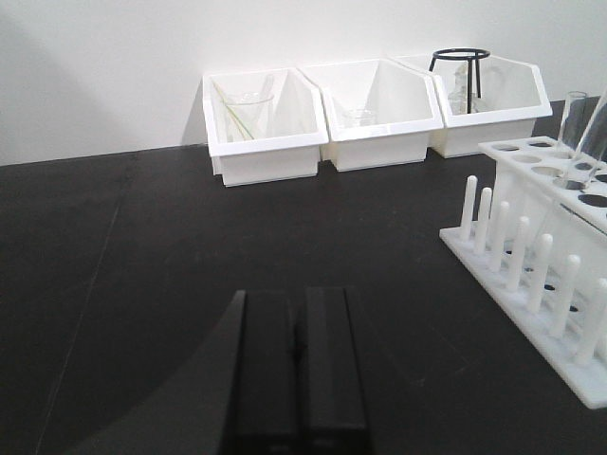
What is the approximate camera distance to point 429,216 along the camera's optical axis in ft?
1.745

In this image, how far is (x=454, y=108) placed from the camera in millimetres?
724

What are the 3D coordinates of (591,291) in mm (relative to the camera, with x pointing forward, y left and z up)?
(331, -209, -59)

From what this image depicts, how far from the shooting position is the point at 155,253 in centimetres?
49.9

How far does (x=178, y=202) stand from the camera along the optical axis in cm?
60.9

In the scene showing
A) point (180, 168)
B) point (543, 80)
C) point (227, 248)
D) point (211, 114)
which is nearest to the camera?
point (227, 248)

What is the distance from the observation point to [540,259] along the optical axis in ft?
1.174

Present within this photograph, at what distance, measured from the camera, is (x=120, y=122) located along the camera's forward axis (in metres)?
0.786

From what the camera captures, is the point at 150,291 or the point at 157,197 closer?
the point at 150,291

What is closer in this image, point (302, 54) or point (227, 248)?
point (227, 248)

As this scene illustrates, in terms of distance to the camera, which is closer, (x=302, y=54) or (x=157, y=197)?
(x=157, y=197)

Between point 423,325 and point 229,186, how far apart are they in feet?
1.162

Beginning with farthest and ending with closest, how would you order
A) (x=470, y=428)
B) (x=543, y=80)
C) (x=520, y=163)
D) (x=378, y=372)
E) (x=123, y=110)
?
(x=543, y=80), (x=123, y=110), (x=520, y=163), (x=470, y=428), (x=378, y=372)

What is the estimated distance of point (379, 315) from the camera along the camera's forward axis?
38.6cm

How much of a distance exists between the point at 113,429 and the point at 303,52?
785mm

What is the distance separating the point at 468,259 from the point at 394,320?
0.364ft

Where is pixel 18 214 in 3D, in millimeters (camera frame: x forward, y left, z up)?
(605, 357, -10)

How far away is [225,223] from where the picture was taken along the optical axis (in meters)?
0.549

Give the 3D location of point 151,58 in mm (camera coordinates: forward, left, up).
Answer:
(749, 230, 239)

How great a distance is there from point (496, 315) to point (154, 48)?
631 millimetres

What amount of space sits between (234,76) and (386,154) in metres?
0.294

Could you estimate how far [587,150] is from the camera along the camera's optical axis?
33.8 cm

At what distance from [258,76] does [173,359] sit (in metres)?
0.543
